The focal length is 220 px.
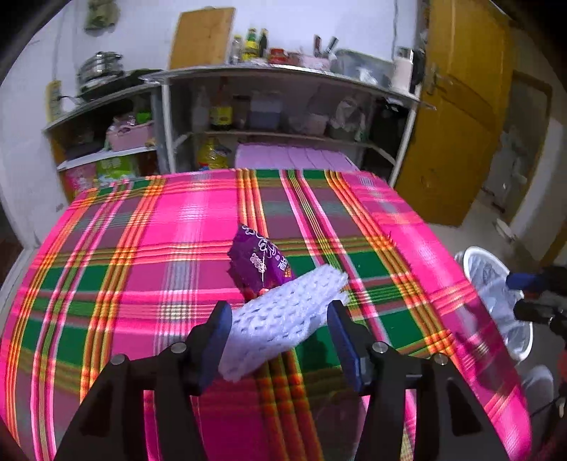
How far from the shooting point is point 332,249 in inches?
8.75

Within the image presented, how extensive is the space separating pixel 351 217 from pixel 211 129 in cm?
99.7

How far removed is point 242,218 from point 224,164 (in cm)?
99.0

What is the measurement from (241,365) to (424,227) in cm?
30.3

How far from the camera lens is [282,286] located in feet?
0.49

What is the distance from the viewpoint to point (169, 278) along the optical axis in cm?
17.5

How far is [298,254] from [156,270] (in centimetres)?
13.9

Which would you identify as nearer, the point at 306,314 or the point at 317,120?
the point at 306,314

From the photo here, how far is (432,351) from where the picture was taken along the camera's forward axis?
0.14 meters

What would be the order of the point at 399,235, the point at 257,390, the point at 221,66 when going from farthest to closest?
the point at 221,66, the point at 399,235, the point at 257,390

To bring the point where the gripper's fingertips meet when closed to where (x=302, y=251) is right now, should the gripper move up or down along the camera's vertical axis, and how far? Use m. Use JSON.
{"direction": "up", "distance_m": 0.031}

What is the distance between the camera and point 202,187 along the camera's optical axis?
29.2cm

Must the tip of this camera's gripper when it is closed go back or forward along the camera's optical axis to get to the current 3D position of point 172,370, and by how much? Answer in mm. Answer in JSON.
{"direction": "back", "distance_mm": 70}

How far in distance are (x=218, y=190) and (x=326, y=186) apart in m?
0.16

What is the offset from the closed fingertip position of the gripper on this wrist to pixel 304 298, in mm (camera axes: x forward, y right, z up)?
(11, 16, 1)

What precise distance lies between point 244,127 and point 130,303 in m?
1.08

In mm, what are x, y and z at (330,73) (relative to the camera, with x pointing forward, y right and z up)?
(584, 176, 626)

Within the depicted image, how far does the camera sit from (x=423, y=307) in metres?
0.17

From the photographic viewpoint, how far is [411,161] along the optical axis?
959 millimetres

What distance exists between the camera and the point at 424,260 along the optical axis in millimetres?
223

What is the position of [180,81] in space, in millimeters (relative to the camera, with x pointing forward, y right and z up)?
(683, -447, 744)

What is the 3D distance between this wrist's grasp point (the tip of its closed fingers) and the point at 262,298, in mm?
17

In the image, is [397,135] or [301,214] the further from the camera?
[397,135]

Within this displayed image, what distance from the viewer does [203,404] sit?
0.347ft

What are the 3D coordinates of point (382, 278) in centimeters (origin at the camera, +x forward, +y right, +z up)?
(19.8, 10.0, -3.0)

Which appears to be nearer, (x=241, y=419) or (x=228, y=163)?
(x=241, y=419)

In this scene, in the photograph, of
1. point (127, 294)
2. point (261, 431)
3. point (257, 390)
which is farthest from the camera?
point (127, 294)
